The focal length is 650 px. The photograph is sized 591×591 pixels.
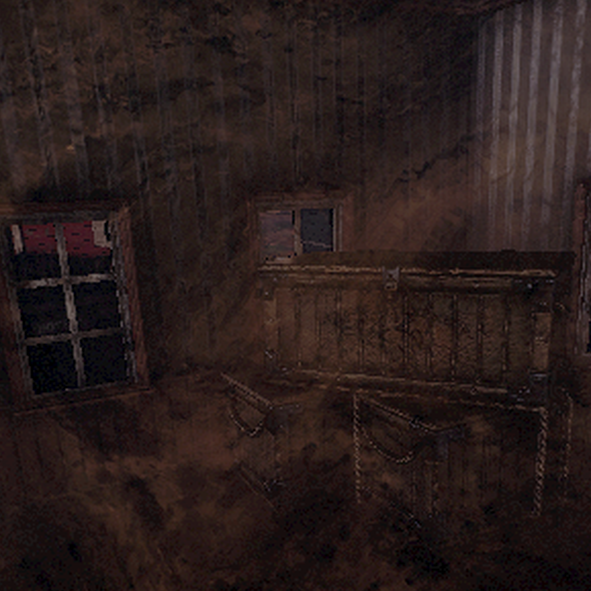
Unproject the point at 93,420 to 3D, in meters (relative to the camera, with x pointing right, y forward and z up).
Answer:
(-1.63, 5.24, -1.03)

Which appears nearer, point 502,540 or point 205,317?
point 502,540

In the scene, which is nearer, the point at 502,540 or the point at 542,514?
the point at 502,540

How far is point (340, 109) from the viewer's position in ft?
19.7

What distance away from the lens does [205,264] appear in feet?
18.3

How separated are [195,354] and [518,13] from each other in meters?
4.05

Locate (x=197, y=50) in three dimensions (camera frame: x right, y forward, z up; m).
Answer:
(-0.74, 5.39, 1.82)

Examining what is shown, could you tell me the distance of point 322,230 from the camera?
28227 mm

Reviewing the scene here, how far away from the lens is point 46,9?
4894mm

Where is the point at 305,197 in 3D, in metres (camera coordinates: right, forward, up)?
(0.10, 5.85, 0.80)

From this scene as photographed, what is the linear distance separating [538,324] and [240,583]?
2420 mm

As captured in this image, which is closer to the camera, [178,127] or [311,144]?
[178,127]

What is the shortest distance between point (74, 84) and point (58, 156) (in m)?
0.51

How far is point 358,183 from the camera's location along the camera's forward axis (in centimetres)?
617

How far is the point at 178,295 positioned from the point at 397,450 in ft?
7.45

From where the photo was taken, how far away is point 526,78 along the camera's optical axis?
600cm

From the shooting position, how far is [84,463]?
5.24 meters

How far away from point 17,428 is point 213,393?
5.23 feet

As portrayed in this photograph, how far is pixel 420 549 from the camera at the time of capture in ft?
13.5

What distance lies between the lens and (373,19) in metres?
6.06

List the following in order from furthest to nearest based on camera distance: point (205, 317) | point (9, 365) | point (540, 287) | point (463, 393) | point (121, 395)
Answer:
1. point (205, 317)
2. point (121, 395)
3. point (9, 365)
4. point (463, 393)
5. point (540, 287)

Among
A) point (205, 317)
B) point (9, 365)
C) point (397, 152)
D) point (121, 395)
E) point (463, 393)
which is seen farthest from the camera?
point (397, 152)

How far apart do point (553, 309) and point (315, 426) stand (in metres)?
1.87
